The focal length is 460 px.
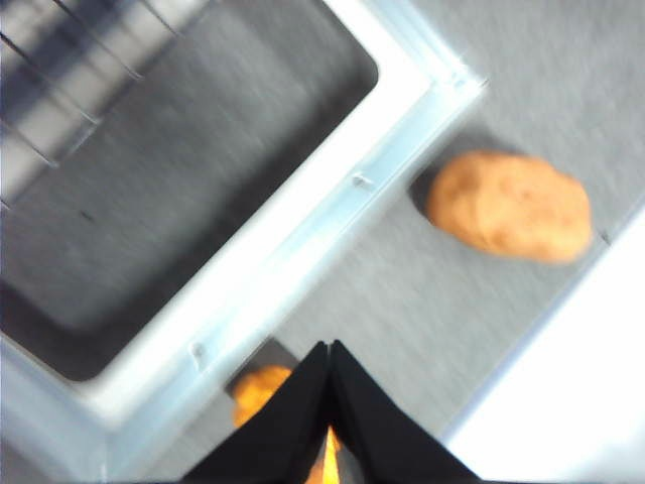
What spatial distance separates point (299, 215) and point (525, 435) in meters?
0.22

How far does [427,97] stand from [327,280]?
0.428ft

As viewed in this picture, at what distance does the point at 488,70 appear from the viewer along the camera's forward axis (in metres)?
0.29

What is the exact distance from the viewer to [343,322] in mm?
289

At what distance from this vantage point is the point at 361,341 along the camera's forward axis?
0.29 m

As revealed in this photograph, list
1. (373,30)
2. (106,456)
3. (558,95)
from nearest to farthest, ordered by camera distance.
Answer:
(106,456), (373,30), (558,95)

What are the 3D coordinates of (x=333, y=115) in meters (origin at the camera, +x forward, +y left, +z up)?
(0.276, -0.002, 0.077)

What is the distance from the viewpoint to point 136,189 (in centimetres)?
25.9

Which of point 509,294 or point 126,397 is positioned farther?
point 509,294

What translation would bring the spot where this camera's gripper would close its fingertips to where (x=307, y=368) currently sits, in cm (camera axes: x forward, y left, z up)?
(-2.0, 0.6, 0.1)

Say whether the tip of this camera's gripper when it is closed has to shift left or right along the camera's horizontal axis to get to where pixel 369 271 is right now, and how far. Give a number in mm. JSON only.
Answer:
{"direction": "right", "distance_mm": 24}

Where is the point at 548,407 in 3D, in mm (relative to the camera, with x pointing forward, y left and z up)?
(322, -153, -116)

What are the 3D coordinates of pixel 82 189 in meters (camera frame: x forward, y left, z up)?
(0.254, 0.137, 0.030)

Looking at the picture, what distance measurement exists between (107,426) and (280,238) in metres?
0.14

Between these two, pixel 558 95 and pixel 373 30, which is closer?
pixel 373 30

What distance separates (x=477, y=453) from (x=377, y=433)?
0.918 feet

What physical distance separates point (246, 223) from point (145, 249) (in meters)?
0.06

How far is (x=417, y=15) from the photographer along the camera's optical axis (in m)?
0.28

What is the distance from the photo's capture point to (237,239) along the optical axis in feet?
0.89

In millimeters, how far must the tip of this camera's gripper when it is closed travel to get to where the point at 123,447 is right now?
169

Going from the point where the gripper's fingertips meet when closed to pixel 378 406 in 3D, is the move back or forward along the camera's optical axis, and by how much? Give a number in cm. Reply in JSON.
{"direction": "back", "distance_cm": 3.9}

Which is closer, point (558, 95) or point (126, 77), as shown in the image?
point (126, 77)

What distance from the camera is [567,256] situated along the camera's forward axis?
0.842ft

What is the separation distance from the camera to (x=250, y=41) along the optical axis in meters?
0.26

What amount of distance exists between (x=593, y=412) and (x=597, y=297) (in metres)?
0.08

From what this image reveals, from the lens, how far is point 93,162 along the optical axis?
0.25m

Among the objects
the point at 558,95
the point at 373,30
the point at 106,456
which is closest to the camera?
the point at 106,456
